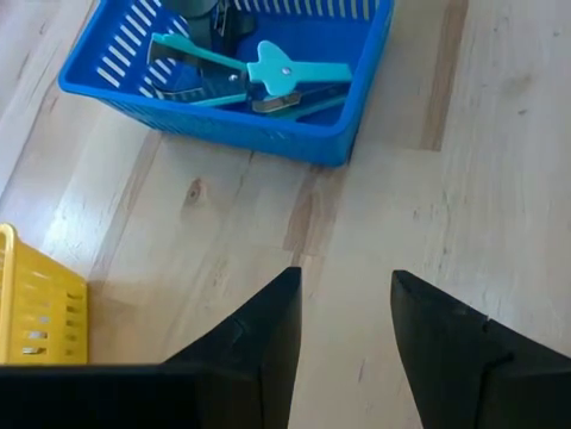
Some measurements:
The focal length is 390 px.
Which half of the photo could be discarded by mistake without losing the yellow basket @ 5,296, left or right? Right
Could the gripper sweep through the whole left half of the photo and hit the yellow basket @ 5,296? Yes
